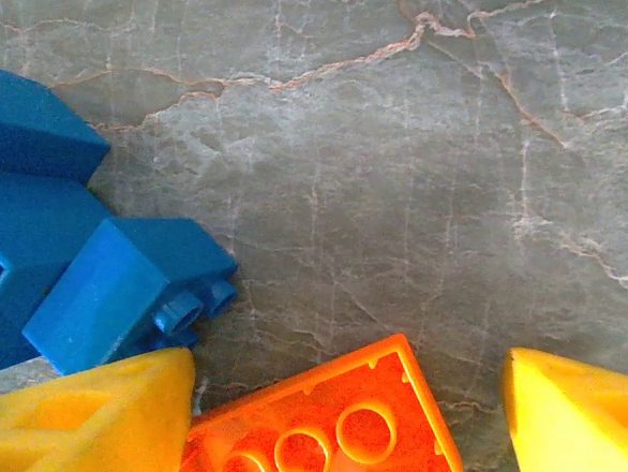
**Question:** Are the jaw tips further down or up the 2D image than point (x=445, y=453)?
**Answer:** up

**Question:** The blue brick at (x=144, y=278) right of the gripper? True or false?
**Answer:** false

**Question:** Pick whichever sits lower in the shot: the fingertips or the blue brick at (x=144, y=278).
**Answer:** the fingertips

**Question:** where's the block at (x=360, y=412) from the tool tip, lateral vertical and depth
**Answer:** 3 millimeters right / 11 millimeters down / 2 millimeters back

